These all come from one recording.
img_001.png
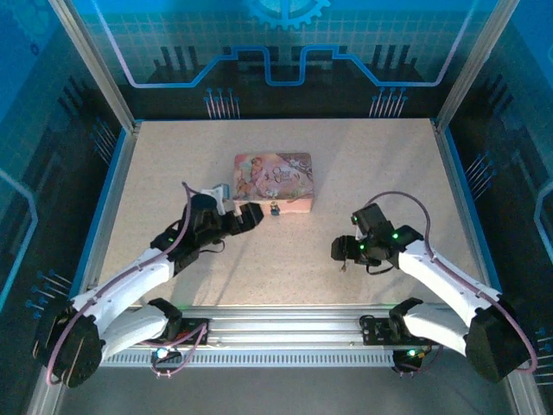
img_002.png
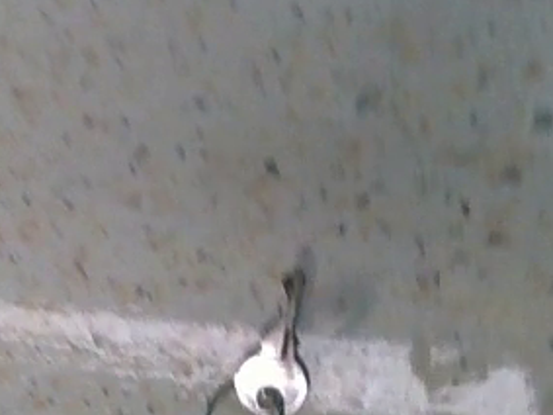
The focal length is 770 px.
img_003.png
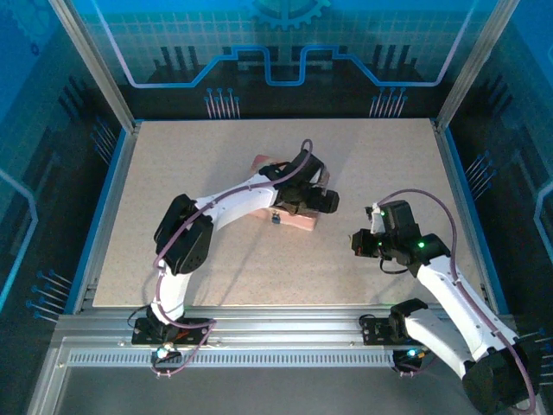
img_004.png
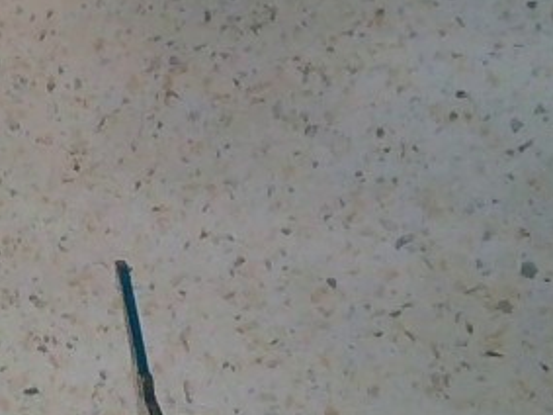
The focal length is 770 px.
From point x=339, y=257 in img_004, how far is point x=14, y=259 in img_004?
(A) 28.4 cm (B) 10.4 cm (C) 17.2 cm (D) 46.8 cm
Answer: (B)
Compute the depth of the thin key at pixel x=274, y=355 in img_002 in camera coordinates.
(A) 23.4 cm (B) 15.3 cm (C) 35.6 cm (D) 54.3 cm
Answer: (B)
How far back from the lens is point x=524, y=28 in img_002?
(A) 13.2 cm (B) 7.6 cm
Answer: (A)
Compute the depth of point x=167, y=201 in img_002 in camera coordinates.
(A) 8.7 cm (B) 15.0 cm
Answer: (B)
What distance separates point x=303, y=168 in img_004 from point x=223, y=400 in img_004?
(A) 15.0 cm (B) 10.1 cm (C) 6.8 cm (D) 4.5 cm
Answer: (C)
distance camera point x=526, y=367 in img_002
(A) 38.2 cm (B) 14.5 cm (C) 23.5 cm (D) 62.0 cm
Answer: (B)
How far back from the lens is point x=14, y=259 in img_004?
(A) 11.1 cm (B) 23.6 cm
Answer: (B)
